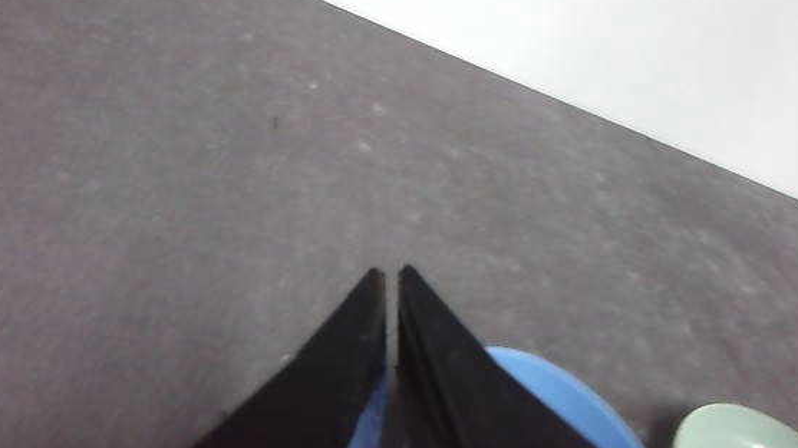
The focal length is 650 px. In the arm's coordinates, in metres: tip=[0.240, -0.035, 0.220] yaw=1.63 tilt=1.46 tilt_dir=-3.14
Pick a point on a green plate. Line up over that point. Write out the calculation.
Green plate: at (721, 437)
Going straight down, the gripper lands: below the picture
Error right in the picture: about 0.318 m
Error up in the picture: about 0.188 m
Picture right, in the arm's axes = (cos(yaw), sin(yaw)) = (cos(1.63), sin(1.63)) = (-0.059, 0.998)
Picture up, in the arm's axes = (-sin(yaw), cos(yaw)) = (-0.998, -0.059)
Move = error right * picture right + error up * picture up = 0.318 * (-0.059, 0.998) + 0.188 * (-0.998, -0.059) = (-0.206, 0.306) m
Goal = tip + move = (0.240, -0.035) + (-0.206, 0.306) = (0.034, 0.271) m
Distance to move = sqrt((-0.206)^2 + 0.306^2) = 0.369 m
Lined up before the move (within 0.02 m)? 0.369 >= 0.02, so no
